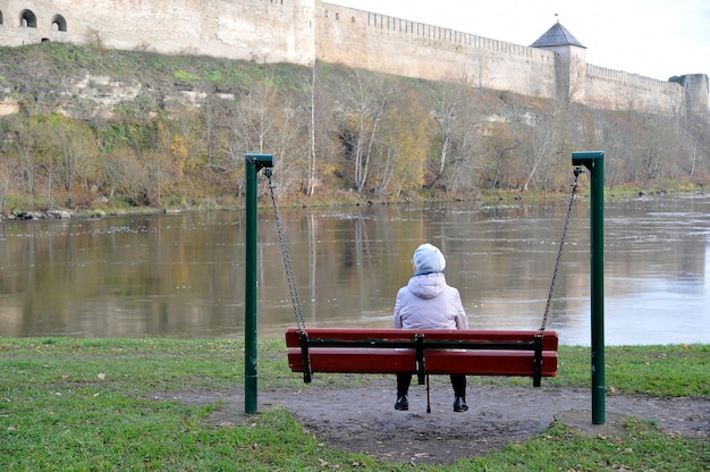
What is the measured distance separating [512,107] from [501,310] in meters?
54.7

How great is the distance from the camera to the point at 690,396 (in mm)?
5918

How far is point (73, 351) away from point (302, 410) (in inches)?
152

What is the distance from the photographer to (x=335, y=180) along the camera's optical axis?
146ft

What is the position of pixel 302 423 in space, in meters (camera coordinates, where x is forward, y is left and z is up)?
(5.20, 0.31, -1.12)

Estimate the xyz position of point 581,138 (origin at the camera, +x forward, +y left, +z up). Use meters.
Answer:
(61.72, -16.04, 6.87)

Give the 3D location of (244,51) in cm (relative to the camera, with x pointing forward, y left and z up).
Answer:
(5091, 646, 1077)

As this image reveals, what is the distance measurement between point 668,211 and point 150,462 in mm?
35276

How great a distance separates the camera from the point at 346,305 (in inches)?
531

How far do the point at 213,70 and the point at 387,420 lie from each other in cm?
4356

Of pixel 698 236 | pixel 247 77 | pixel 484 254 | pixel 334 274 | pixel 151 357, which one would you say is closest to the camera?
pixel 151 357

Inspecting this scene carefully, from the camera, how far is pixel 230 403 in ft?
18.7

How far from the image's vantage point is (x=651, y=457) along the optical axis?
14.7ft

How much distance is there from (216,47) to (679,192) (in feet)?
105

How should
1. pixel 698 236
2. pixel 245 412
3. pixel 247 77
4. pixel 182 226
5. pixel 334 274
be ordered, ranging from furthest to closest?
1. pixel 247 77
2. pixel 182 226
3. pixel 698 236
4. pixel 334 274
5. pixel 245 412

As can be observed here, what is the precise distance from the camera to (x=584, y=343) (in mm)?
10383

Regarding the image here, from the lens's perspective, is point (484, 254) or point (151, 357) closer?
point (151, 357)

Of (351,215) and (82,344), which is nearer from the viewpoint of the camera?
(82,344)

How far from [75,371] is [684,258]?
15764mm

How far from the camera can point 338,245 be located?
22.2 metres

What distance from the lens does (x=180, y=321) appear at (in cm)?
1234

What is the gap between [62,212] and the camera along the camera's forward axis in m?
32.5

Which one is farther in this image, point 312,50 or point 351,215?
point 312,50
